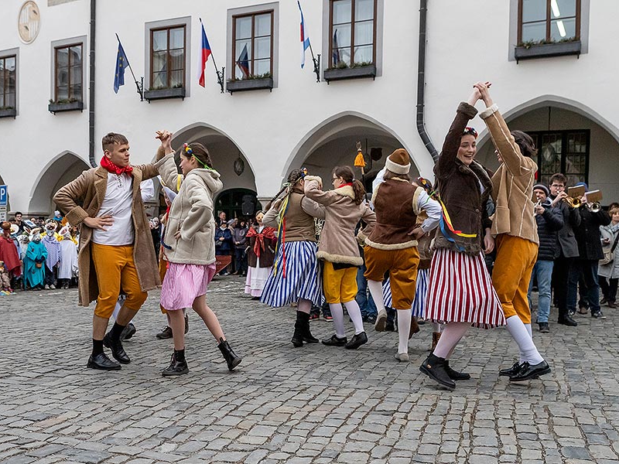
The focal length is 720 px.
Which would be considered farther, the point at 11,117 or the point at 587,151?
the point at 11,117

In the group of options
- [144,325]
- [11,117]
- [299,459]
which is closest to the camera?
[299,459]

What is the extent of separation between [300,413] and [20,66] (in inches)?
818

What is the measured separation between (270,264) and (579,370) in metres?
7.76

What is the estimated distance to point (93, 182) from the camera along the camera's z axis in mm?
5876

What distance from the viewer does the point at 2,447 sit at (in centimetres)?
380

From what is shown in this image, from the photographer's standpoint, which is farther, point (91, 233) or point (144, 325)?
point (144, 325)

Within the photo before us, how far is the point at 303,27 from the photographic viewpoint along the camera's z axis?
17.0 meters

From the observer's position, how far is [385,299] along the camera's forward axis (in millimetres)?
7885

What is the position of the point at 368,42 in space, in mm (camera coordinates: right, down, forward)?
(1418, -4552, 17188)

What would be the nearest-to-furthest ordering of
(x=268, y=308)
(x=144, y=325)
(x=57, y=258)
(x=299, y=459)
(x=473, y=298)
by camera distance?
(x=299, y=459) < (x=473, y=298) < (x=144, y=325) < (x=268, y=308) < (x=57, y=258)

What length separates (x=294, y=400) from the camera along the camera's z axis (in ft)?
16.1

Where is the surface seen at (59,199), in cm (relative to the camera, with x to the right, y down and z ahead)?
(-201, -26, 575)

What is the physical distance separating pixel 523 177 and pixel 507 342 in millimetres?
2923

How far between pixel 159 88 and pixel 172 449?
1712cm

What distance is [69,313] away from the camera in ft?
34.7

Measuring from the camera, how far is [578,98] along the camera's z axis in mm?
15140

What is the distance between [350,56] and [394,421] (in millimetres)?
14115

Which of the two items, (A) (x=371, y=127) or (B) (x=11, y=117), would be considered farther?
(B) (x=11, y=117)

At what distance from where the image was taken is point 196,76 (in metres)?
19.3

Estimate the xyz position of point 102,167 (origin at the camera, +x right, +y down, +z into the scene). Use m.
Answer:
(-1.72, -0.54, 5.94)

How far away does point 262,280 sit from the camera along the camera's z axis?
1290cm

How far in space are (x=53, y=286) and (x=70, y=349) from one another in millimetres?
9586
